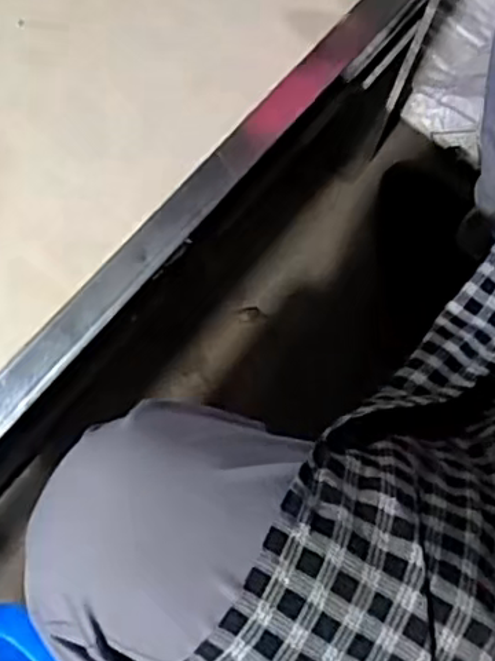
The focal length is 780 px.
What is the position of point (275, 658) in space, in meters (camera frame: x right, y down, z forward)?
(0.012, 0.138, 0.349)

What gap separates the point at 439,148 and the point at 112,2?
628 mm

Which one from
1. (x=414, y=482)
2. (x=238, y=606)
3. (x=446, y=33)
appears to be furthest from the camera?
(x=446, y=33)

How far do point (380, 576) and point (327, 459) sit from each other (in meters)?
0.059

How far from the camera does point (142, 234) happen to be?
0.447 m

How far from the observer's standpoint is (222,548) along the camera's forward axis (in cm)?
34.9

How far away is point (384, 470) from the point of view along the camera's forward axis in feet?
1.350

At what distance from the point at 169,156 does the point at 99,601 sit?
25.3 cm

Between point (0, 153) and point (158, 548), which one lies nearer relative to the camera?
point (158, 548)

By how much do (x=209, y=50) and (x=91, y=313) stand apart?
20.1 cm

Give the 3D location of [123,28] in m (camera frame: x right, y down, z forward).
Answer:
(-0.083, -0.201, 0.502)

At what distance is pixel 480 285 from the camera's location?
22.16 inches

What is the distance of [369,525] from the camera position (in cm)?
37.7

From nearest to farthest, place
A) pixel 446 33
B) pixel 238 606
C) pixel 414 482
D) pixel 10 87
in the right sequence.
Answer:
pixel 238 606
pixel 414 482
pixel 10 87
pixel 446 33

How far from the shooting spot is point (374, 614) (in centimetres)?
36.0

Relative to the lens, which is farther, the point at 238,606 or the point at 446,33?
the point at 446,33

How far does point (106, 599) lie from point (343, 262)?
735 mm

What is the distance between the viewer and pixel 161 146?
0.472 metres

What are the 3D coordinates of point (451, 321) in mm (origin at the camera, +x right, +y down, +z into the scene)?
(141, -7, 551)

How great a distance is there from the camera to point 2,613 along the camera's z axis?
0.452m

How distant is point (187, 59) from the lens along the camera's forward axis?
497mm

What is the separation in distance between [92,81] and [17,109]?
0.168 feet

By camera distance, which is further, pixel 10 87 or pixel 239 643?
pixel 10 87
